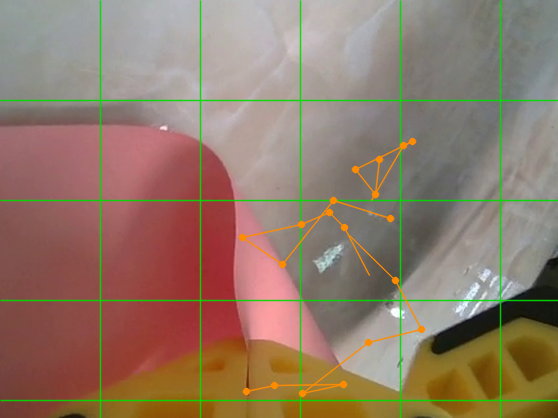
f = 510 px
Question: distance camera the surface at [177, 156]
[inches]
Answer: The distance from the camera to the surface at [177, 156] is 3.4 in.

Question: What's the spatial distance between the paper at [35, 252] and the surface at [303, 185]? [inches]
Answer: The paper at [35, 252] and the surface at [303, 185] are 2.6 in apart.

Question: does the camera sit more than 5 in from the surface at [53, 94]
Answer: no

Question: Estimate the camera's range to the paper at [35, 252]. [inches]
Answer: The paper at [35, 252] lies at roughly 2.8 in from the camera.

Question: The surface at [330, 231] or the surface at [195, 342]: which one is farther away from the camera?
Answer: Measured from the camera, the farther of the surface at [330, 231] and the surface at [195, 342] is the surface at [330, 231].

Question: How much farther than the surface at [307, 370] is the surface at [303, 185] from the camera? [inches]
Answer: From the camera, the surface at [303, 185] is more distant than the surface at [307, 370] by 1.7 in.

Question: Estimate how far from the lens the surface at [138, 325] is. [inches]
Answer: Looking through the camera, the surface at [138, 325] is about 3.7 in away.

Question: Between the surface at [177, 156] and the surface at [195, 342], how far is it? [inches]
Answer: Measured point to point, the surface at [195, 342] and the surface at [177, 156] are 1.7 in apart.

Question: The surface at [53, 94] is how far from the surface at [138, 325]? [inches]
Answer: The straight-line distance between the surface at [138, 325] and the surface at [53, 94] is 1.8 in.

